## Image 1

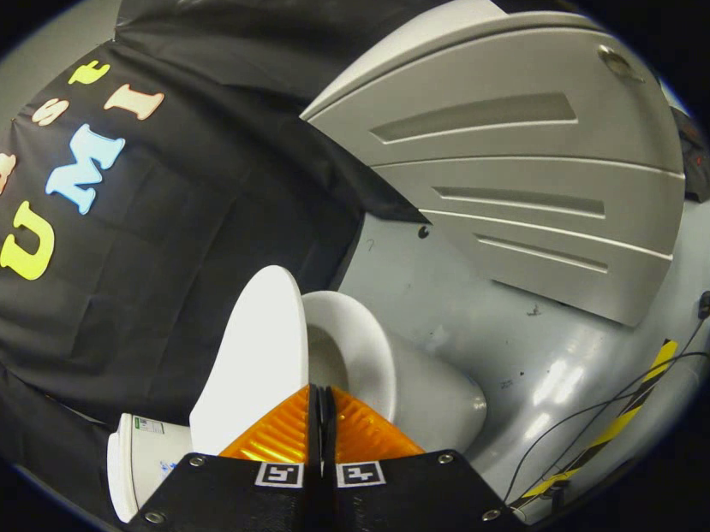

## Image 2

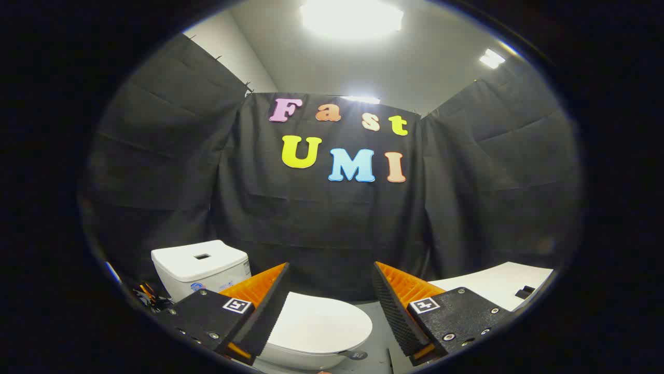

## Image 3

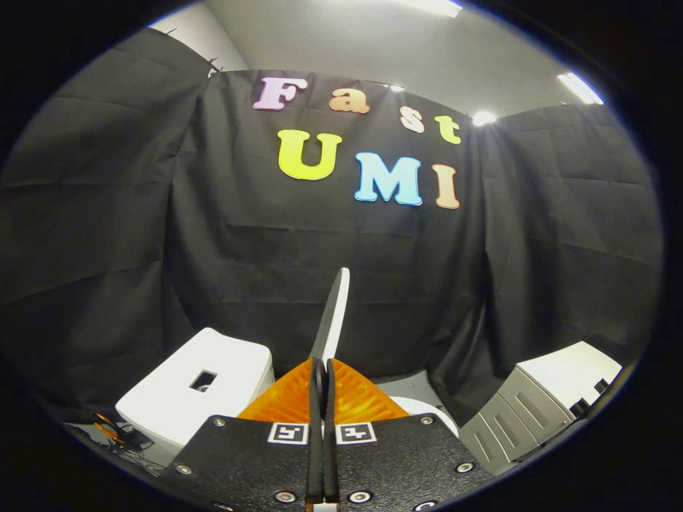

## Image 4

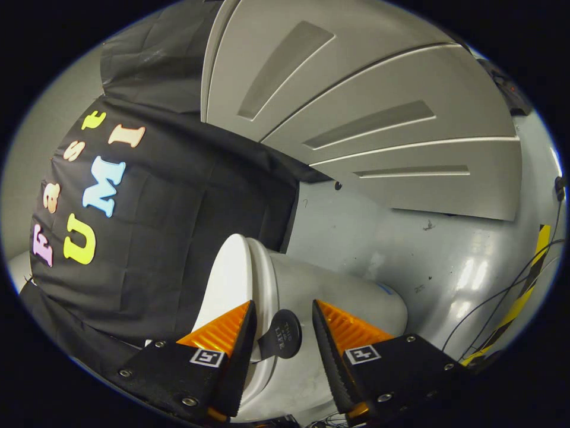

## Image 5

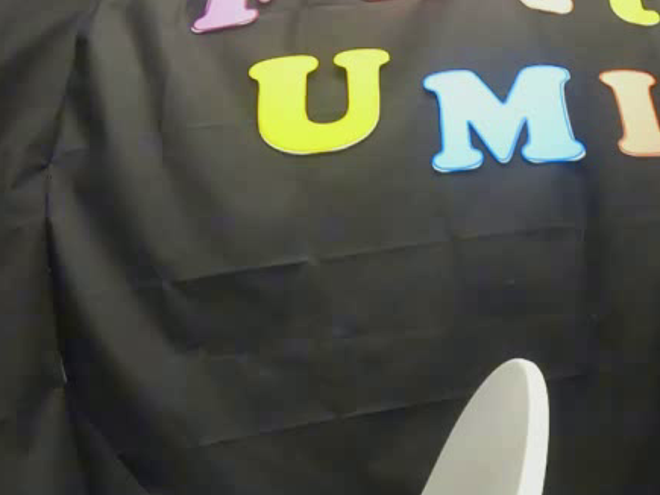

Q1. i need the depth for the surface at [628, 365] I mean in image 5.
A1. It's about 102.8 centimeters away.

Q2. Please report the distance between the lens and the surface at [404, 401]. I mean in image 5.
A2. Looks like 104.8 centimeters.

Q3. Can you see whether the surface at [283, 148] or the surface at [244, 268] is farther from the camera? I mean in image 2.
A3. The surface at [283, 148] is the more distant one.

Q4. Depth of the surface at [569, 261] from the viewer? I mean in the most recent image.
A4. It's about 109.4 centimeters away.

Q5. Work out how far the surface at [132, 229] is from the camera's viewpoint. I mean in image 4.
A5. It's roughly 87.0 centimeters from the lens.

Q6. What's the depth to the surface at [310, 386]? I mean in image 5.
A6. 105.6 centimeters, roughly.

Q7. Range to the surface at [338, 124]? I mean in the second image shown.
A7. It's 148.3 centimeters away.

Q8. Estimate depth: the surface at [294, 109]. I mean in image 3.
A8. Roughly 104.5 centimeters.

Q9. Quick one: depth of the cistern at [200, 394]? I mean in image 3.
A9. Maybe 25.9 centimeters.

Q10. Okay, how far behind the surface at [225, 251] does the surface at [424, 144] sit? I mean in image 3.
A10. It's 26.9 centimeters deeper.

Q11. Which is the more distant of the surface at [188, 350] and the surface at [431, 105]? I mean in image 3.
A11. The surface at [431, 105].

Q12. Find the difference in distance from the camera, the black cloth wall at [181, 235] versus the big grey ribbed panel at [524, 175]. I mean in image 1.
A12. About 71.8 centimeters further away.

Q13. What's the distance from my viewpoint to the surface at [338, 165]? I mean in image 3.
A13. 113.8 centimeters or so.

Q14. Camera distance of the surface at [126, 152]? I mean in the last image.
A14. Close to 111.1 centimeters.

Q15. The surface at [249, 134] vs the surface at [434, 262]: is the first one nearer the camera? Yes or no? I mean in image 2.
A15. No.

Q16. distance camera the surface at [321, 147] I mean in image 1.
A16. It's about 103.3 centimeters away.

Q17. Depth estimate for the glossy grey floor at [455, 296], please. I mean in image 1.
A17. It's roughly 69.0 centimeters from the lens.

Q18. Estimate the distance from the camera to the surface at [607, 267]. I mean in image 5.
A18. Roughly 108.4 centimeters.

